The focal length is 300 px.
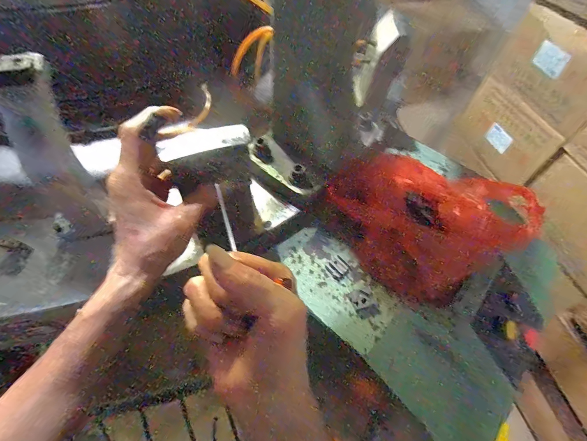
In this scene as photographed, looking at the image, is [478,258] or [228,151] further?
[478,258]

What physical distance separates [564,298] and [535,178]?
0.463 m

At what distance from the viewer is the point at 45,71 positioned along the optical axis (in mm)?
272

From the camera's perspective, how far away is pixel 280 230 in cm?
38.6

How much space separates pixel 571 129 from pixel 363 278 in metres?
1.176

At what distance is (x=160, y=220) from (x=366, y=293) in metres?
0.242

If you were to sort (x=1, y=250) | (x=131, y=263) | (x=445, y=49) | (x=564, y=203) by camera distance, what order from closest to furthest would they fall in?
(x=131, y=263), (x=1, y=250), (x=564, y=203), (x=445, y=49)

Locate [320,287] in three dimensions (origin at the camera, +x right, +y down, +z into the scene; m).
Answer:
(0.032, 0.081, 0.362)

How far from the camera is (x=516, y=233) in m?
0.391

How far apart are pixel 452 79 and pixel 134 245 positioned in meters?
2.344

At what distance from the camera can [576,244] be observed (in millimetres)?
1077

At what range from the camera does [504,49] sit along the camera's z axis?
48.87 inches

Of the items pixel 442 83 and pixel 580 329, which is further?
pixel 442 83

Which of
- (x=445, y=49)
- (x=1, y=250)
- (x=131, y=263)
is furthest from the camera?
(x=445, y=49)

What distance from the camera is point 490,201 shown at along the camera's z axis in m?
0.407

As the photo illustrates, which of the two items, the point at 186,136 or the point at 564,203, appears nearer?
the point at 186,136

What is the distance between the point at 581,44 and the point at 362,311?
50.03 inches

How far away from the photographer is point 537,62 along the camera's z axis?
1.117 meters

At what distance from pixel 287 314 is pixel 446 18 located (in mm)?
2474

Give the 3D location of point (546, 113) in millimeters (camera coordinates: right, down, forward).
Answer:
(956, -404, 1130)

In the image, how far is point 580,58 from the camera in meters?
0.995

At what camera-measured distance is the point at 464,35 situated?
74.36 inches

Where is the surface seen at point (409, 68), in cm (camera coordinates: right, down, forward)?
(84.8, -111.0, 219.4)
